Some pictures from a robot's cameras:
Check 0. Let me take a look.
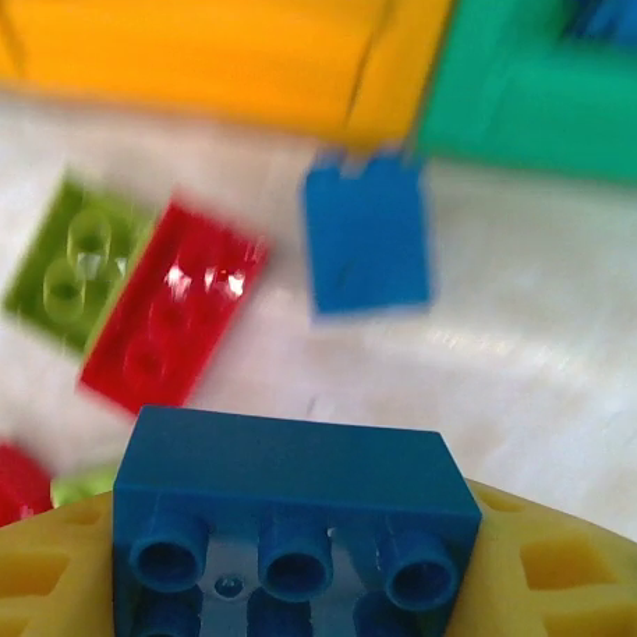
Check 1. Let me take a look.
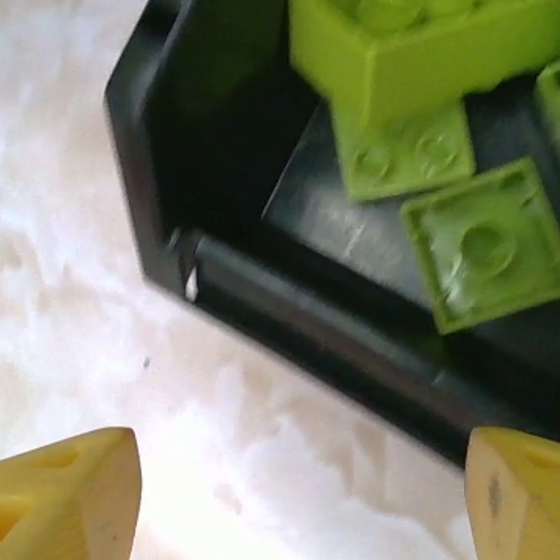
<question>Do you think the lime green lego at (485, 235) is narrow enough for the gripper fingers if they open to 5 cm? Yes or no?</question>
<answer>Yes.</answer>
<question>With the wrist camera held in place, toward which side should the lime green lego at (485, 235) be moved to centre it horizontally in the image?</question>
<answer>Left.</answer>
